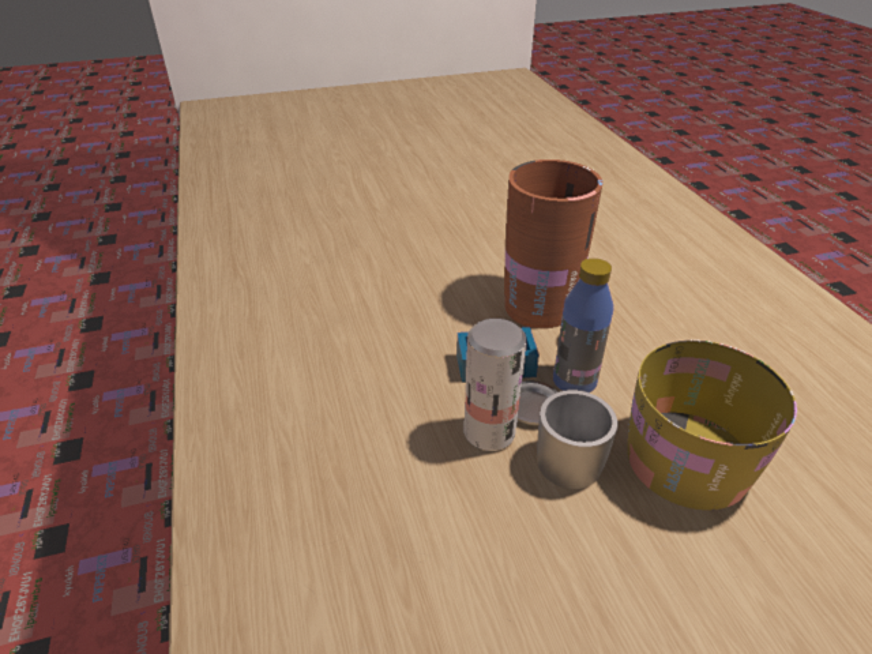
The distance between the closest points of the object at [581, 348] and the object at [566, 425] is 6.3cm.
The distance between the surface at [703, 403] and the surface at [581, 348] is 13.9cm.
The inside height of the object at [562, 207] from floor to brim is 17.7cm.
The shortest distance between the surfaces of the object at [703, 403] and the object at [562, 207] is 15.9cm.
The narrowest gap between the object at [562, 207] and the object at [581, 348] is 6.2cm.
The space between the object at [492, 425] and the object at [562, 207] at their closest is 15.3cm.
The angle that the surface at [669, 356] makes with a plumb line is 2 degrees.
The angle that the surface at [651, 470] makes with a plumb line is 7 degrees.
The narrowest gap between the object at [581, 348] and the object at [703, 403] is 5.6cm.
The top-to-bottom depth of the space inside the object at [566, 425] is 6.2cm.
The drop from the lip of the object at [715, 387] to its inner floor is 9.3cm.
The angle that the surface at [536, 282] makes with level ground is 87 degrees.
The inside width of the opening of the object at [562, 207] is 9.5cm.
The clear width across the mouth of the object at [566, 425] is 6.1cm.
